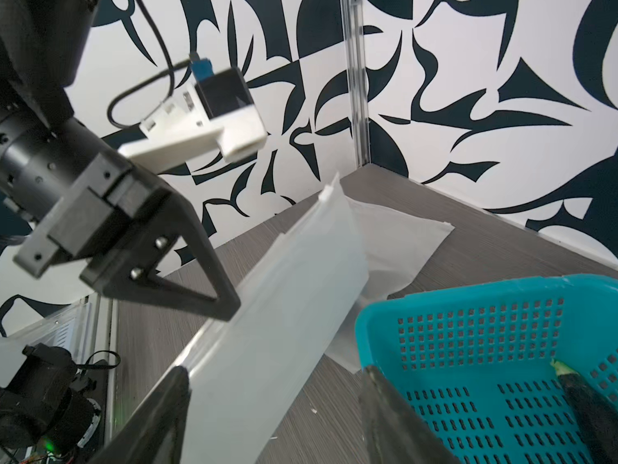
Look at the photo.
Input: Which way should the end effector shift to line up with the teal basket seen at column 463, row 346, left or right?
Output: right
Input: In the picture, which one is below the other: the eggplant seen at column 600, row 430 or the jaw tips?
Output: the eggplant seen at column 600, row 430
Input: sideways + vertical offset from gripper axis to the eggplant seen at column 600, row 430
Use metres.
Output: 0.280 m right, 0.174 m down
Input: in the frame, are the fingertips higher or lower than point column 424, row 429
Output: higher
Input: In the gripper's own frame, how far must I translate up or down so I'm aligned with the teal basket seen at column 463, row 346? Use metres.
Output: 0.175 m down
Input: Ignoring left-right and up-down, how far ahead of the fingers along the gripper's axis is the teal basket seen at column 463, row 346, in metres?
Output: 0.162 m
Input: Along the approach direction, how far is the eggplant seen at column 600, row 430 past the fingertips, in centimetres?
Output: 8.0 cm
